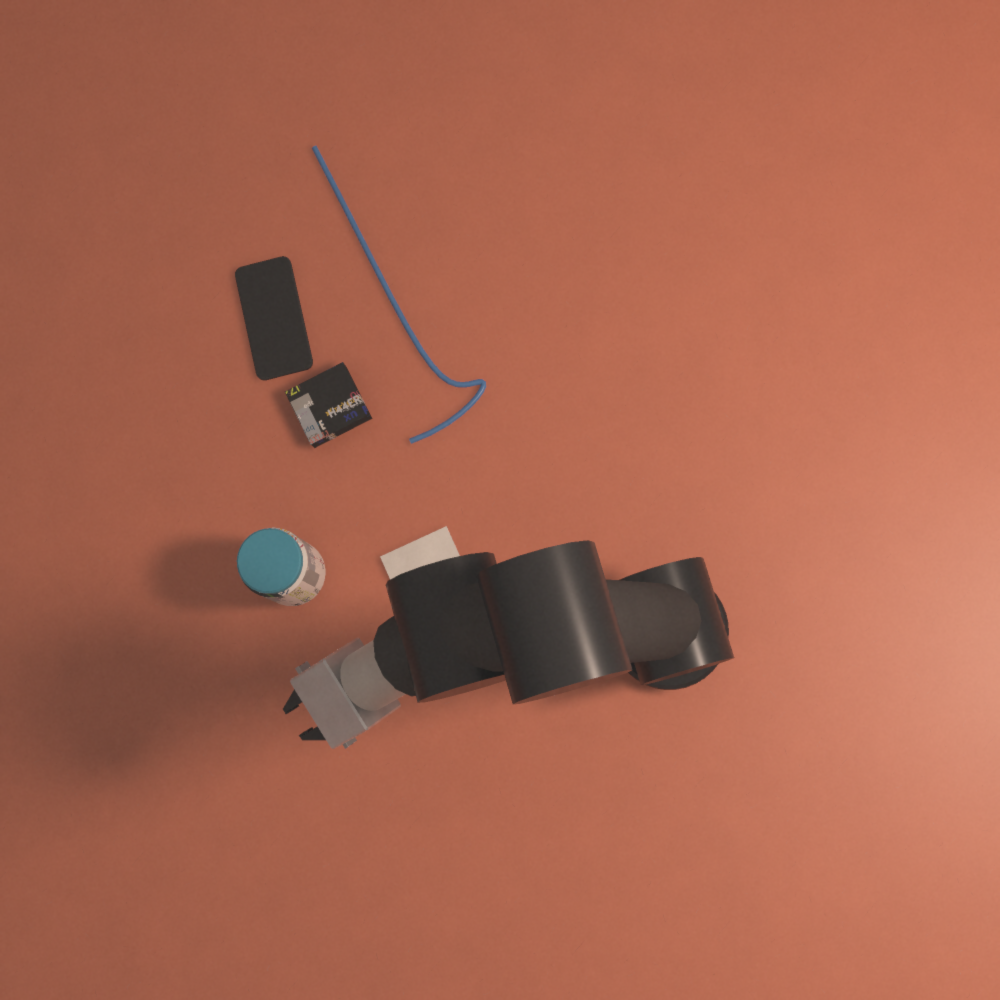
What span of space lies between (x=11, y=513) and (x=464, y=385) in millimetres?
558

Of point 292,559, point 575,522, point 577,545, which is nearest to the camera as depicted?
point 577,545

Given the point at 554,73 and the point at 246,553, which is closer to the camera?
the point at 246,553

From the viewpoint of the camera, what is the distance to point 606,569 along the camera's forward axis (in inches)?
71.04

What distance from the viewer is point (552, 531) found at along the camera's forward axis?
181.6 centimetres

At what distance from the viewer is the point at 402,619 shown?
1.371m

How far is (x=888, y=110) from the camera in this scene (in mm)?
1862

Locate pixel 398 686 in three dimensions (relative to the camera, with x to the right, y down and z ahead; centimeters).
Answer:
(-9.0, 16.6, 140.7)

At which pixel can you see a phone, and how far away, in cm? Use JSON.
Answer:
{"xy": [273, 318], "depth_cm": 187.5}

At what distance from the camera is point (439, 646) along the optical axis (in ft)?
4.413

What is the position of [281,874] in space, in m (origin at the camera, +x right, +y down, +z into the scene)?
(-0.246, 0.422, 1.780)

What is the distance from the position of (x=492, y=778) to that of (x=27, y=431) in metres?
0.690

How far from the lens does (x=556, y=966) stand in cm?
174.1

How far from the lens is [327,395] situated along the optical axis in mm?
1837

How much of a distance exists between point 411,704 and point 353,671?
0.363 metres

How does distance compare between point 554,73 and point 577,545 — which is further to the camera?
point 554,73

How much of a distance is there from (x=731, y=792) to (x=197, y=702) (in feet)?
2.019

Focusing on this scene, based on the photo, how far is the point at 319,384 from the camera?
184.0cm

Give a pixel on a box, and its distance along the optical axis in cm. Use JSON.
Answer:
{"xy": [328, 405], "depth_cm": 183.5}
